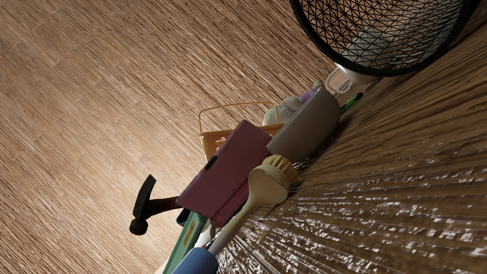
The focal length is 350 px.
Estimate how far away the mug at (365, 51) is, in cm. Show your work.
Edge pixels: (386, 37), (333, 91)
Real size ≈ 13.0 cm
Size in pixels = √((386 - 333)² + (91 - 37)²) = 76 px
Depth = focal length · real size / size in pixels = 350 · 13.0 / 76 = 59.9 cm
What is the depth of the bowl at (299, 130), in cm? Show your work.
Edge pixels: (329, 91), (272, 154)
Real size ≈ 13.4 cm
Size in pixels = √((329 - 272)² + (154 - 91)²) = 85 px
Depth = focal length · real size / size in pixels = 350 · 13.4 / 85 = 55.2 cm
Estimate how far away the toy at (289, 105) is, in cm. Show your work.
Edge pixels: (262, 125), (324, 84)
Real size ≈ 21.1 cm
Size in pixels = √((324 - 262)² + (125 - 84)²) = 74 px
Depth = focal length · real size / size in pixels = 350 · 21.1 / 74 = 99.8 cm
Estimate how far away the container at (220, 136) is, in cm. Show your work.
Edge pixels: (200, 137), (278, 111)
Real size ≈ 18.9 cm
Size in pixels = √((278 - 200)² + (137 - 111)²) = 82 px
Depth = focal length · real size / size in pixels = 350 · 18.9 / 82 = 80.7 cm
